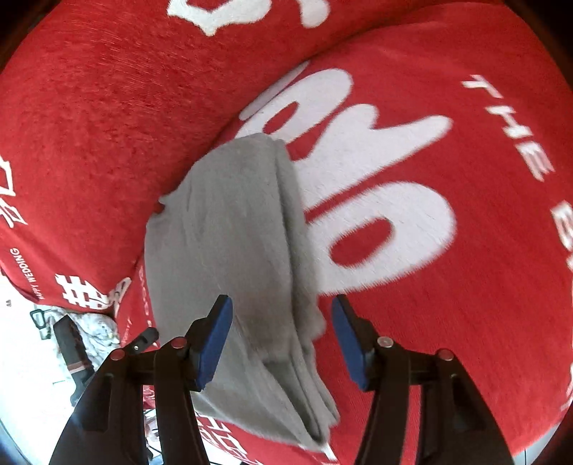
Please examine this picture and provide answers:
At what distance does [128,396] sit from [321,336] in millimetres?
120

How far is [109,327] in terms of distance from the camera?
680mm

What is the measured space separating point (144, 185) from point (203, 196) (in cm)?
12.0

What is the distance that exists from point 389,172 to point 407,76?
82 mm

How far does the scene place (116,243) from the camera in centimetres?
31.6

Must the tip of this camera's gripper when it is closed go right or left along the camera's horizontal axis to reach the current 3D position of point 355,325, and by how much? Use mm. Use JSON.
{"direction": "right", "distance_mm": 30}

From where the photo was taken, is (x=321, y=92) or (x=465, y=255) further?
(x=321, y=92)

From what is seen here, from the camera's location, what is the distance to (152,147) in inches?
7.41

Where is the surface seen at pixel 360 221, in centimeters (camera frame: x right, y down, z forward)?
(4.8, -1.2, 12.6)

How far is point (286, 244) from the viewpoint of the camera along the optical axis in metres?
0.142

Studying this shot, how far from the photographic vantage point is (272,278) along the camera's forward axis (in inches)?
5.66

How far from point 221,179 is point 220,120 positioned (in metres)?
0.088

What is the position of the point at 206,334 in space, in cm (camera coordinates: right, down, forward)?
(-3.1, 3.9, 8.4)

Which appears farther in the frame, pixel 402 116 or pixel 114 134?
pixel 114 134

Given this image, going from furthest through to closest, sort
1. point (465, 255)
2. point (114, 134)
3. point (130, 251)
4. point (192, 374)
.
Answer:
point (130, 251) > point (114, 134) > point (465, 255) > point (192, 374)

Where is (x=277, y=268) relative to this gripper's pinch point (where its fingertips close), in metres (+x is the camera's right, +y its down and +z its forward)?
(-0.004, -0.019, 0.014)

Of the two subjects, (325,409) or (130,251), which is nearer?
(325,409)

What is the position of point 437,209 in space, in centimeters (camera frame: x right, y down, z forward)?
(8.6, -1.8, 9.8)

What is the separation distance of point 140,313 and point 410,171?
58.3 cm

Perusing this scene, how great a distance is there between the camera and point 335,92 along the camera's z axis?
13.9cm

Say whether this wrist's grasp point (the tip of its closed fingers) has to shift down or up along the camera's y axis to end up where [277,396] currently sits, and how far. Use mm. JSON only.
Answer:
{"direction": "down", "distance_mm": 73}

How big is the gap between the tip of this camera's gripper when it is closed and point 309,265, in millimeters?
32

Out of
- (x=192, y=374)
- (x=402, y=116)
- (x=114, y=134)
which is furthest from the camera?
(x=114, y=134)

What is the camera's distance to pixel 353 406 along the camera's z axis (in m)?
0.115

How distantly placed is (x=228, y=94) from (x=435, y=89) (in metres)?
0.179

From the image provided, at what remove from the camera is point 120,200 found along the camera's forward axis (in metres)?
0.232

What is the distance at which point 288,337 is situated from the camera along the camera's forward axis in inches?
5.32
